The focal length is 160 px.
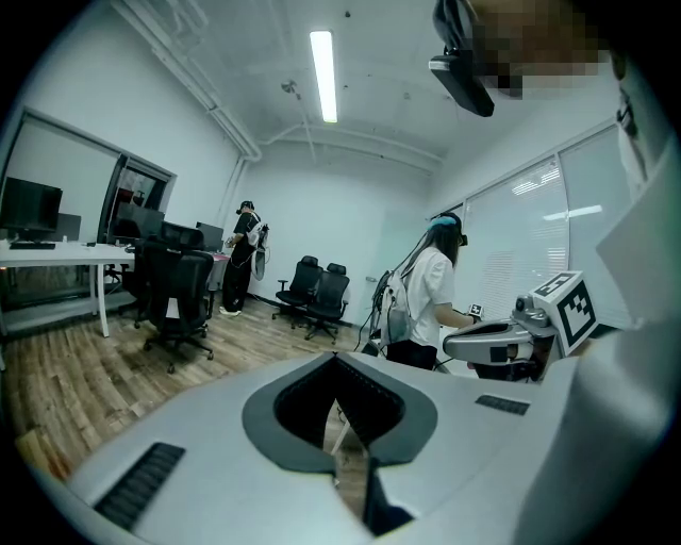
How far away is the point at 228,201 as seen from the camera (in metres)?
2.630

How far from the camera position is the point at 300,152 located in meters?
2.828

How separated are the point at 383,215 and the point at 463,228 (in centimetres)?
145.5

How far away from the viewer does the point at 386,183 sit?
2.804 m

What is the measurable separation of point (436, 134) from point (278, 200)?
122.13 inches

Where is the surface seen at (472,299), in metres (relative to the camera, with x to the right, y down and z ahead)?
(1.341, 0.276, 1.307)

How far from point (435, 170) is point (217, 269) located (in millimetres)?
4745

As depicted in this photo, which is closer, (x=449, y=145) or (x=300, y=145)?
(x=449, y=145)

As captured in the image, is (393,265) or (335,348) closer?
(335,348)

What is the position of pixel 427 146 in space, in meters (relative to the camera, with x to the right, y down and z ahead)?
(1.623, -2.284, 2.250)

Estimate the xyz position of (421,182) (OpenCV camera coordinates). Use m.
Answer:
(1.692, -1.802, 2.773)

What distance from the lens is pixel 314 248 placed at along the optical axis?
9.569 ft

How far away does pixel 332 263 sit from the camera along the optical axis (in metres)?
2.860

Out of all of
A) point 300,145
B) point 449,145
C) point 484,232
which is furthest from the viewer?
point 300,145

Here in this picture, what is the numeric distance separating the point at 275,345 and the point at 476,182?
10.542ft

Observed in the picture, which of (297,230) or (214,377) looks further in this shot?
(297,230)

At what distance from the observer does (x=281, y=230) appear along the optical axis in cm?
291.9

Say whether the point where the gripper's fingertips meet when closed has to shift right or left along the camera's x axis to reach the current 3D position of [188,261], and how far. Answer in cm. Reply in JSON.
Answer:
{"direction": "left", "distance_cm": 99.7}

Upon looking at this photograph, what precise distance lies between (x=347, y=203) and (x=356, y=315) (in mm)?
2099

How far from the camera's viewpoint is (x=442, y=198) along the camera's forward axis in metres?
2.263

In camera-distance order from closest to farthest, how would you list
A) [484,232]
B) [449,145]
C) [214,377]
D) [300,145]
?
[214,377], [484,232], [449,145], [300,145]

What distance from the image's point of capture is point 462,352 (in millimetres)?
138

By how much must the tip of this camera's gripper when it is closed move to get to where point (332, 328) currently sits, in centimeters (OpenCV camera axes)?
(-10.0, 93.3, 259.8)

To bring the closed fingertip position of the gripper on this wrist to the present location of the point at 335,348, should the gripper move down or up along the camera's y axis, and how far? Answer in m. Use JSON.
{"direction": "down", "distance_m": 1.019}

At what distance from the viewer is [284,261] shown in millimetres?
2953

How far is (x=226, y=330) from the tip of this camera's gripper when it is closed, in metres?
2.233

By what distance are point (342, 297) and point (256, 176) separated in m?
3.014
